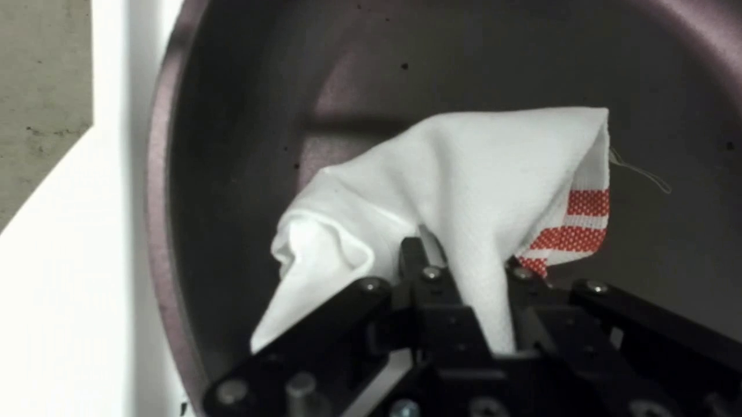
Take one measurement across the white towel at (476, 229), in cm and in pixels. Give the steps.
Real size ≈ 12.5 cm
Endpoints: (278, 229), (605, 230)
Size in pixels = sqrt((605 - 278)^2 + (230 - 229)^2) = 327 px
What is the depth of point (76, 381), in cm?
16.4
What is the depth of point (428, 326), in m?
0.10
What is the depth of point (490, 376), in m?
0.08
